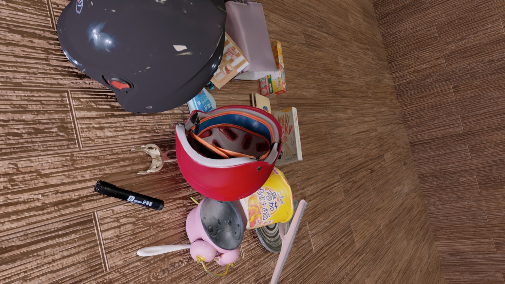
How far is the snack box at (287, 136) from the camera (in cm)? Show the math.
Edge pixels: (283, 109), (289, 163)
Actual size ~ 15.6 cm
Size in pixels = sqrt((289 - 283)**2 + (163 - 109)**2) = 54 px
Focal length ~ 360 px
Distance from the camera = focal length * actual size / size in pixels = 360 * 15.6 / 54 = 104.0 cm
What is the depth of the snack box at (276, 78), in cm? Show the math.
Edge pixels: (272, 42), (278, 94)
Actual size ~ 15.6 cm
Size in pixels = sqrt((278 - 272)**2 + (94 - 42)**2) = 52 px
Distance from the camera = focal length * actual size / size in pixels = 360 * 15.6 / 52 = 108.0 cm
